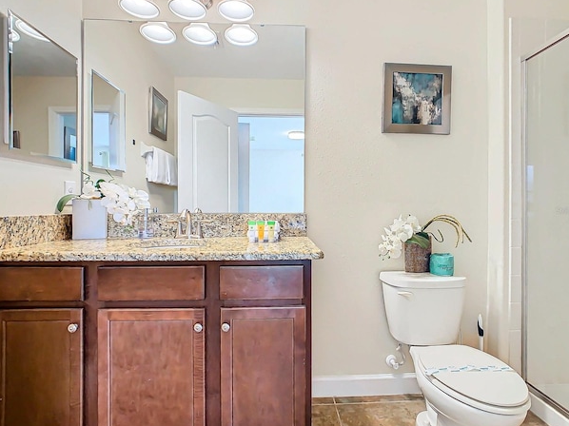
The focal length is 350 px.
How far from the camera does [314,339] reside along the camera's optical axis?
1896 millimetres

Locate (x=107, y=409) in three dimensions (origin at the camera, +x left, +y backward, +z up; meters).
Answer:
(0.66, -1.30, -0.73)

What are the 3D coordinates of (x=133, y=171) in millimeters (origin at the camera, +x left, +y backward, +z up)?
(804, -1850, 221)

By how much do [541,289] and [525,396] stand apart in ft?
2.50

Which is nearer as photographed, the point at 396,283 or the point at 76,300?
the point at 76,300

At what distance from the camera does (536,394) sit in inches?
68.4

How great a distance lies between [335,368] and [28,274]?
1.51 meters

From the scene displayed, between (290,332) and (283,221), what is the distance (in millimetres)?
678

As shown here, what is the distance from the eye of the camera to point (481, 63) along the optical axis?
1.90m

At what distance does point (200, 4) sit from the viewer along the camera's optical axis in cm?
172

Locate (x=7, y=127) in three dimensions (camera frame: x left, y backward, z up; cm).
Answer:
(107, -134, 33)

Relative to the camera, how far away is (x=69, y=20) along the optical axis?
172 centimetres

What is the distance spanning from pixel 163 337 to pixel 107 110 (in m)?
1.23

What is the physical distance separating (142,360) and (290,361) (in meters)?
0.56

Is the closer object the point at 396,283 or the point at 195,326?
the point at 195,326

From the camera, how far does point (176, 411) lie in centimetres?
131

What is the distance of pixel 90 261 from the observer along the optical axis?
1.28m

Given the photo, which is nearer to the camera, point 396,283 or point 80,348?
point 80,348

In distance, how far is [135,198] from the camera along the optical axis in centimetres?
168

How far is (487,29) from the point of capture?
1897 millimetres

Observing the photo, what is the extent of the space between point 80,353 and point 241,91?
1.41 metres
